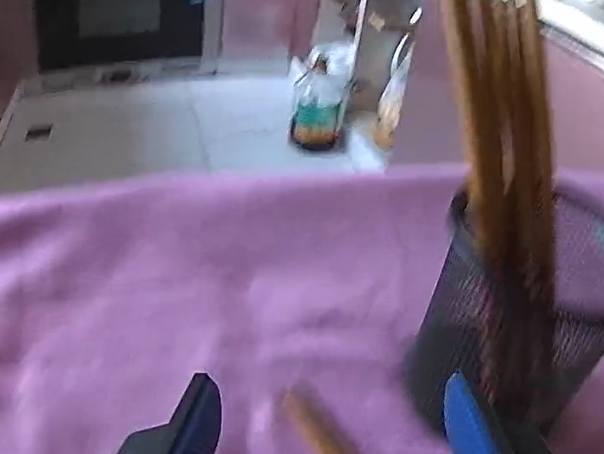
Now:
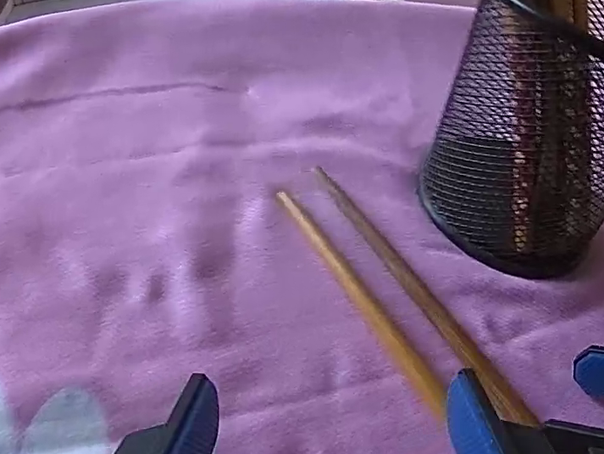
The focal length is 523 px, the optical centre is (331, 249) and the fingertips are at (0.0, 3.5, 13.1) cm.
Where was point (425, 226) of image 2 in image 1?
[409, 418]
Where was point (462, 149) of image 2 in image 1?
[442, 341]
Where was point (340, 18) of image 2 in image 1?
[334, 198]
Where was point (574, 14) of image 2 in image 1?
[540, 241]
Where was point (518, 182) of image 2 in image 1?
[489, 379]
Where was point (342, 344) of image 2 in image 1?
out of view
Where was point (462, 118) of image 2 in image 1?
[442, 314]
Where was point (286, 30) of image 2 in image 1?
[286, 216]
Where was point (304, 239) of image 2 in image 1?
[305, 442]
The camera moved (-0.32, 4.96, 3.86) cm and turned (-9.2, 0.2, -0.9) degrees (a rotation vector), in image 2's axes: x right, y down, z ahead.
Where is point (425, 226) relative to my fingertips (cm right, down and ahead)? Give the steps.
Same point in image 1: (409, 418)
Lens distortion: too large to triangulate
Estimated depth ≈ 19.9 cm
Right of the camera = (x - centre x) · depth / focal length = (425 - 331) · 19.9 / 523 = 3.6 cm
Down from the camera = (y - centre y) · depth / focal length = (226 - 249) · 19.9 / 523 = -0.9 cm
From the fingertips = (right, down, depth) - fingertips = (3.6, -0.9, 19.9) - (0.0, 3.5, 13.1) = (3.6, -4.4, 6.8) cm
Between the fingers? no
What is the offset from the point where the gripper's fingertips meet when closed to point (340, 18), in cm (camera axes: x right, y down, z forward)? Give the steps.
Same point in image 1: (334, 198)
Lens distortion: too large to triangulate
Estimated depth ≈ 28.8 cm
Right of the camera ≈ 0.5 cm
Down from the camera ≈ -13.7 cm
From the fingertips = (right, down, depth) - fingertips = (0.5, -13.7, 28.8) - (0.0, 3.5, 13.1) = (0.5, -17.2, 15.7) cm
Between the fingers? no
